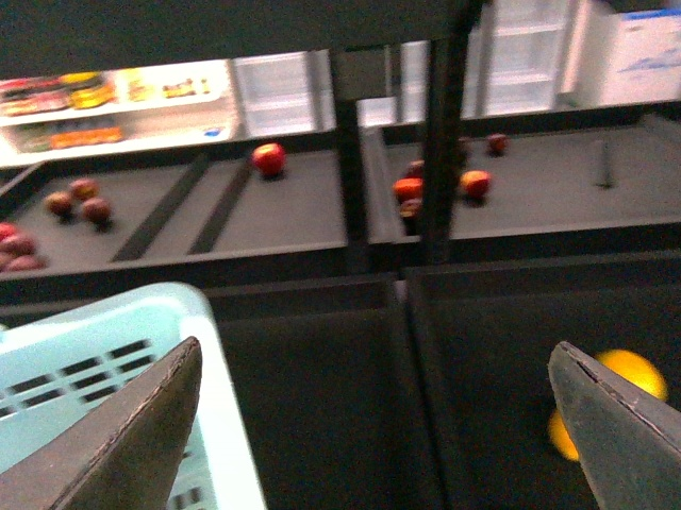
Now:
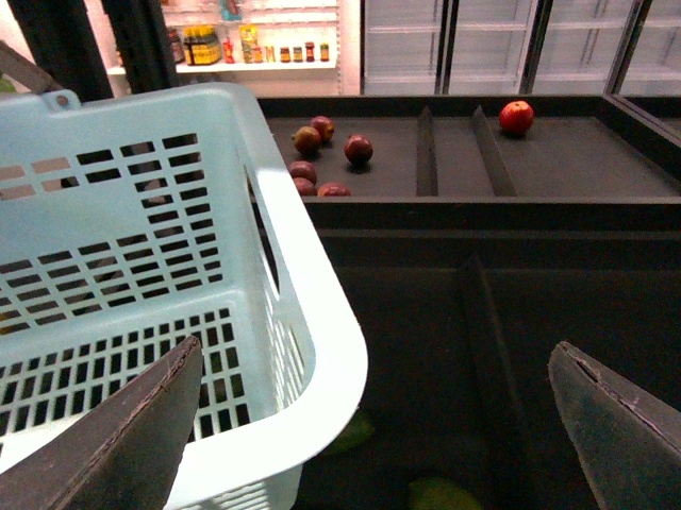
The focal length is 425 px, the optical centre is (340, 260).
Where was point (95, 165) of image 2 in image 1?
[33, 390]
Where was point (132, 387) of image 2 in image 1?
on the gripper
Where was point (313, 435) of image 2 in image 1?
out of view
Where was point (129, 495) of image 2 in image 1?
on the gripper
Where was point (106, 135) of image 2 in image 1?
[40, 362]
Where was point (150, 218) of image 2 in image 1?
hidden
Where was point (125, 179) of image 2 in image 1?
[68, 397]
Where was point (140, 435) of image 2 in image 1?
on the gripper
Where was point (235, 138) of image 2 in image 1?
hidden
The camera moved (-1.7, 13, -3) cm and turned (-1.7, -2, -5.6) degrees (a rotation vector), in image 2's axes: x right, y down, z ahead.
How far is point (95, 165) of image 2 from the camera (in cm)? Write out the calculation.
Same point in image 1: (33, 390)
Lens distortion: small
With the camera's turn undone = (33, 390) rotated by (1.7, 2, 5.6) degrees = (47, 345)
Shift in y = 345 - 165 = 180 px
Pixels from centre = 345 - 260 = 85 px
Depth = (focal length * move down - pixels from centre * move ahead) / shift = (425 * 13 - 85 * (-3)) / 180 = (5525 - (-255)) / 180 = 5780 / 180 = 32.1 cm
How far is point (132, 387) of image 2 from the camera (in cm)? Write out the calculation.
Same point in image 1: it moves with the camera, so can't triangulate
Depth by eye: about 7.9 cm
